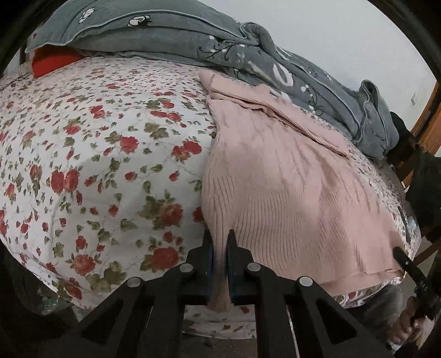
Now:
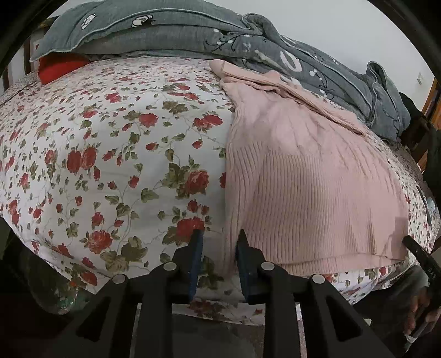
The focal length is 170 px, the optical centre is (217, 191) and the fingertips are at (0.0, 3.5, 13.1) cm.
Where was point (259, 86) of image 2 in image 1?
[246, 104]
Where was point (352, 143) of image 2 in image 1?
[333, 168]
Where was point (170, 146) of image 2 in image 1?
[148, 178]
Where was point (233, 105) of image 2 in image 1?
[215, 129]
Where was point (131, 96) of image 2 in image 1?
[115, 112]
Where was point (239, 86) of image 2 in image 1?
[225, 104]
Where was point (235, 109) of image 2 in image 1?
[216, 134]
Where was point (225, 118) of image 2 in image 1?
[205, 146]
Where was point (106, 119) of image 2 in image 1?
[89, 139]
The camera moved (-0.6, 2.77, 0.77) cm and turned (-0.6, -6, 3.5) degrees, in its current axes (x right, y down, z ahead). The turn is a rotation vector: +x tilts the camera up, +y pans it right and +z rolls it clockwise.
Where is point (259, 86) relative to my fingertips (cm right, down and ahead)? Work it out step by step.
In image 1: (246, 104)
Lens distortion: too large to triangulate
Depth by eye ~ 25.5 cm
Right of the camera ~ 7.5 cm
Down from the camera ~ -18.8 cm
Offset = (right, down, depth) - fingertips = (7.5, -18.8, 25.5) - (0.0, 3.5, 13.1) = (7.5, -22.3, 12.4) cm
Between the fingers? no
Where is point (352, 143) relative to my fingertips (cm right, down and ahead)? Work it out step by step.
In image 1: (333, 168)
Lens distortion: too large to triangulate
Depth by eye ~ 20.8 cm
Right of the camera ~ 22.3 cm
Down from the camera ~ -8.0 cm
Offset = (right, down, depth) - fingertips = (22.3, -8.0, 20.8) - (0.0, 3.5, 13.1) = (22.3, -11.5, 7.7) cm
Between the fingers? no
